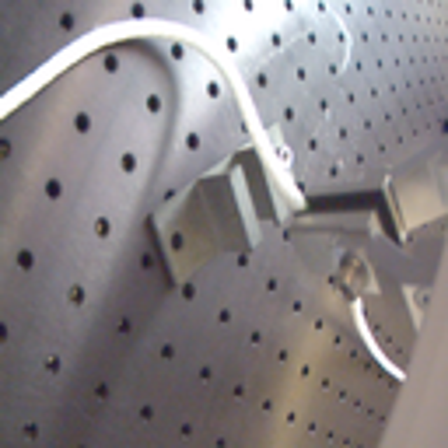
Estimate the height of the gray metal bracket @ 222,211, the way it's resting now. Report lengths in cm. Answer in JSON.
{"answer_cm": 3.0}
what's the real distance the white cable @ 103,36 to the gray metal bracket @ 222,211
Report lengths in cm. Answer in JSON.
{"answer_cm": 8.0}
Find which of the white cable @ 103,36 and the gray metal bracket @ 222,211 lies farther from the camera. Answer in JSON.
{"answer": "gray metal bracket"}
